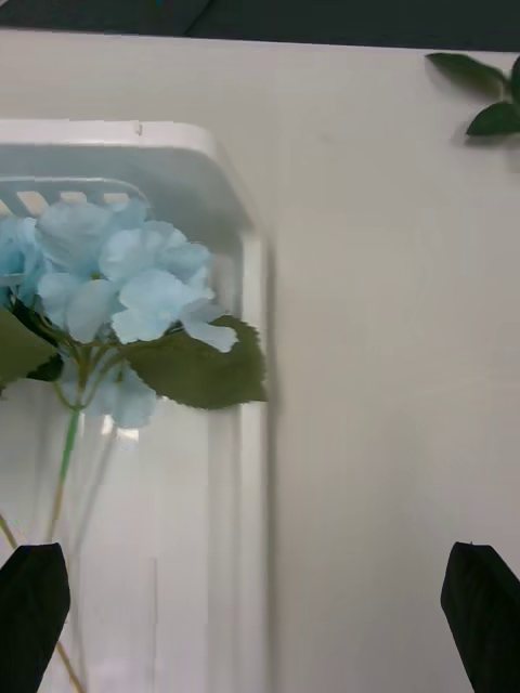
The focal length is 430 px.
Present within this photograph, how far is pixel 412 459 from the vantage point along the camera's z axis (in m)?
0.306

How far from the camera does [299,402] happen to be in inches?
12.22

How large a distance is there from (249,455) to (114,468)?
0.316ft

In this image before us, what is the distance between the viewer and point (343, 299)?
32.5 centimetres

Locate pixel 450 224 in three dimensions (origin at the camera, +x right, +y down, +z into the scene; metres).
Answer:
(0.155, -0.098, 0.339)

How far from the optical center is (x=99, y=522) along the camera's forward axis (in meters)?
0.282

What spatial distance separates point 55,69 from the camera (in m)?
0.350

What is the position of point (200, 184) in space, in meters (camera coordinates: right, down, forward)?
(-0.032, -0.091, 0.237)

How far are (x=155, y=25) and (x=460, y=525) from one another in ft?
1.556

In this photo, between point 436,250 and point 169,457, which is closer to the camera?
point 169,457

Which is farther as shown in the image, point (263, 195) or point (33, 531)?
point (263, 195)

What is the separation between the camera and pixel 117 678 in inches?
10.48

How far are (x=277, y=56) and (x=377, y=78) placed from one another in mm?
87

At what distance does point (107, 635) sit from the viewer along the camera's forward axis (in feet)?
0.887

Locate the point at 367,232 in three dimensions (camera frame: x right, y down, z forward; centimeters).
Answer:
(8.7, -9.1, 33.5)

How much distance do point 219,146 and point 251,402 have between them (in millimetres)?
149

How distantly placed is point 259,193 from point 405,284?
136mm

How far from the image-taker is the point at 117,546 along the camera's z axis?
28.0cm

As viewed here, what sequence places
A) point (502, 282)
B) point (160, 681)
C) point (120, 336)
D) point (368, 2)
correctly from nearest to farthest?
1. point (120, 336)
2. point (160, 681)
3. point (502, 282)
4. point (368, 2)

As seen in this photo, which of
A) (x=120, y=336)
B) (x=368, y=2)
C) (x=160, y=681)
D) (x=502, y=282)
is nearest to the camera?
(x=120, y=336)

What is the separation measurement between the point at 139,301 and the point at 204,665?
23.7cm

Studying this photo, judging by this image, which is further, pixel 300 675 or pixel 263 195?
pixel 263 195

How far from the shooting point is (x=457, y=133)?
354 mm
